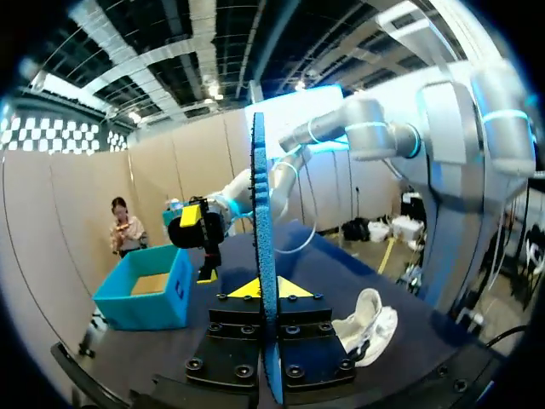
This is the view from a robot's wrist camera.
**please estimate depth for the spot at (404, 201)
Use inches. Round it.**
81 inches.

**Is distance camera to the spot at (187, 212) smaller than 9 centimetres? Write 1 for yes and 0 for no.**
0

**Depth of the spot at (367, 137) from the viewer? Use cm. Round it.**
39 centimetres.

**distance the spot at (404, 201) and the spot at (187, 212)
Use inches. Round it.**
108 inches.

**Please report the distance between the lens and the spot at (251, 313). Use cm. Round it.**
7 centimetres.

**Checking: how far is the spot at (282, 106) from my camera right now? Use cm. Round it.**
158 centimetres.

